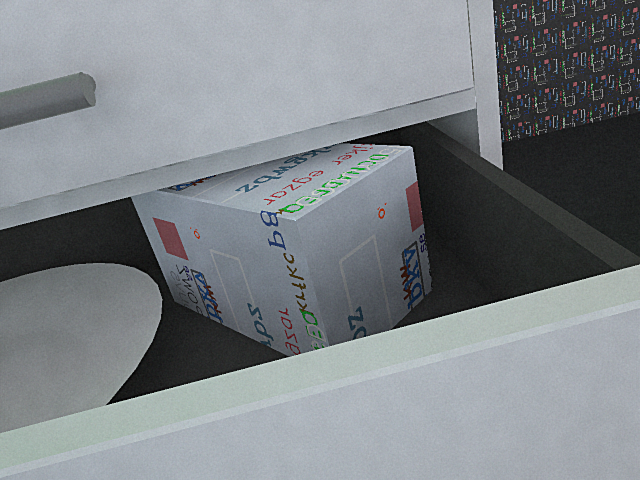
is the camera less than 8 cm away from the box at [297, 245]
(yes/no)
no
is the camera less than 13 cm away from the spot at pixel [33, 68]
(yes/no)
no
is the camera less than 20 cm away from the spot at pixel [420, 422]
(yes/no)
yes
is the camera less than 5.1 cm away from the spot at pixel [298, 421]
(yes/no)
no
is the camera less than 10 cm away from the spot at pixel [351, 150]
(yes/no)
no
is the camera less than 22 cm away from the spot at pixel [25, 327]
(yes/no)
no
